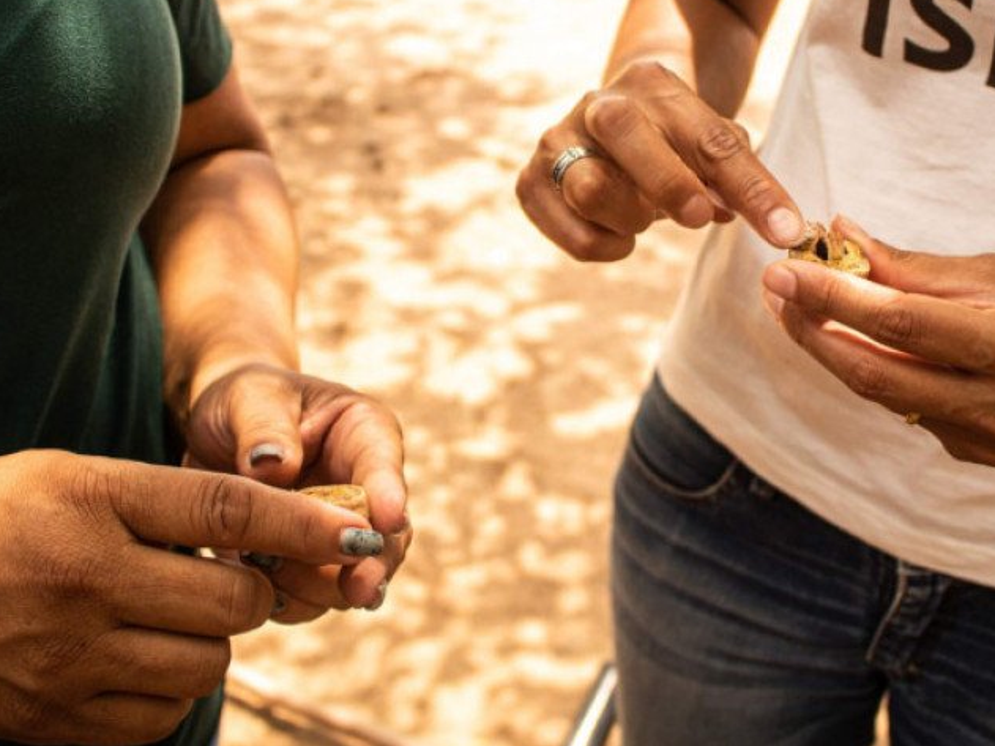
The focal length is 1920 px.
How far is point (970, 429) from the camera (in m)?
0.76
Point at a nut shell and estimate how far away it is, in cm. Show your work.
Location: (831, 251)
Opposite edges: (800, 240), (871, 267)
Span in the image = √((871 - 800)² + (267 - 240)²) = 76 px
Actual span ≈ 3.2 cm
Depth = focal length · actual span / span in the image = 1920 · 3.2 / 76 = 80.8 cm
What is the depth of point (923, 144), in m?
0.84
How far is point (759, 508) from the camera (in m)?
0.92
